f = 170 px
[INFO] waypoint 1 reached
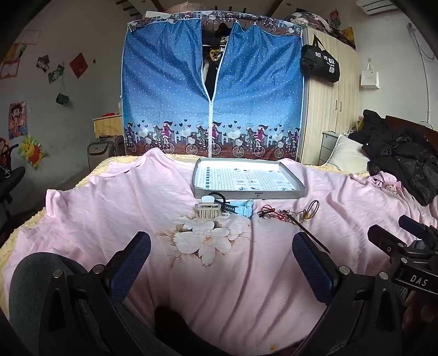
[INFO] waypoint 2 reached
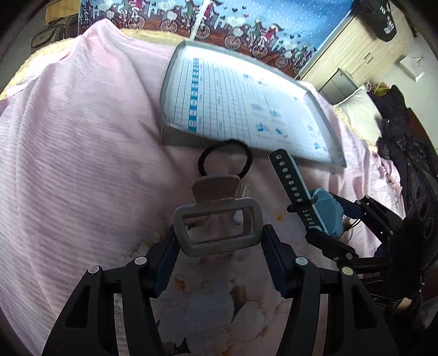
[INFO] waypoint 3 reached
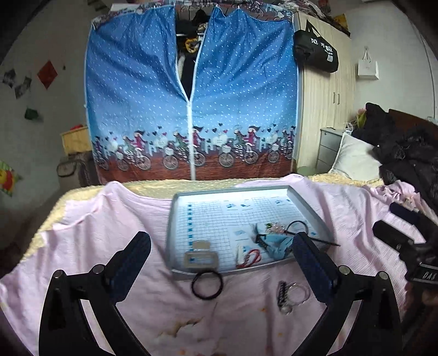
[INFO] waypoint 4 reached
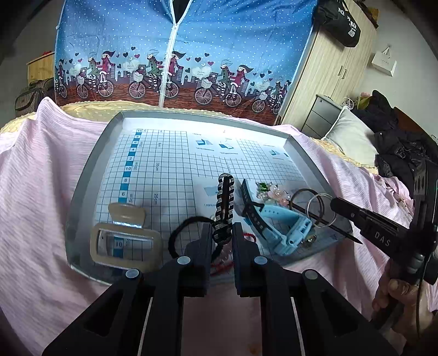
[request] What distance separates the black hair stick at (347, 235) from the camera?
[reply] About 17.8 cm
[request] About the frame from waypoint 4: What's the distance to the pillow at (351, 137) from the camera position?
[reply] About 64.6 cm
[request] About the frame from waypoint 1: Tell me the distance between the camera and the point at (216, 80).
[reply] About 112.6 cm
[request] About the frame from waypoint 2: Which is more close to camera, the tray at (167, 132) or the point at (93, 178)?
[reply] The point at (93, 178)
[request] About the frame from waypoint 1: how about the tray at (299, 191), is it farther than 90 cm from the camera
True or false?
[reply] False
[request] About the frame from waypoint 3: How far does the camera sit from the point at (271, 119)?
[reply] About 103.7 cm
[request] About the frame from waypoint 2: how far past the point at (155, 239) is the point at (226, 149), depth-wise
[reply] About 6.7 cm
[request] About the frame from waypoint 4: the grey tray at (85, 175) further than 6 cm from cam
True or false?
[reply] True
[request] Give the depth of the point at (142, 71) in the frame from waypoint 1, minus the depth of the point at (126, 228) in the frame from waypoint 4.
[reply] 92.4 cm
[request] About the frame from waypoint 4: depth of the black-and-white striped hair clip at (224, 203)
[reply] About 13.0 cm
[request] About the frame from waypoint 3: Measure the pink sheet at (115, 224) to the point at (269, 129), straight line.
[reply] About 104.9 cm
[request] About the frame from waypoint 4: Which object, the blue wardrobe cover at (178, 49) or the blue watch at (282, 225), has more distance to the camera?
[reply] The blue wardrobe cover
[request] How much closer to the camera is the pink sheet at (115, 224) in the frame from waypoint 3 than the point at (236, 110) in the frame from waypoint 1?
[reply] 85.0 cm
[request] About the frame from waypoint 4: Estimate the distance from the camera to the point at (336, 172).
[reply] About 31.2 cm
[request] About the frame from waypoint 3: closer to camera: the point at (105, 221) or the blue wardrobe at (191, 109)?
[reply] The point at (105, 221)
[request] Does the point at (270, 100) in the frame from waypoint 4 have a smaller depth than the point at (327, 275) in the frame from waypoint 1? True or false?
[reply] False
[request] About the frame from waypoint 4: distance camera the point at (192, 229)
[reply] About 16.9 cm
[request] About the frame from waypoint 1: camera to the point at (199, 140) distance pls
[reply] About 128.3 cm
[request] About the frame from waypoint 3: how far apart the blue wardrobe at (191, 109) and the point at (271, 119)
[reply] About 52.9 cm
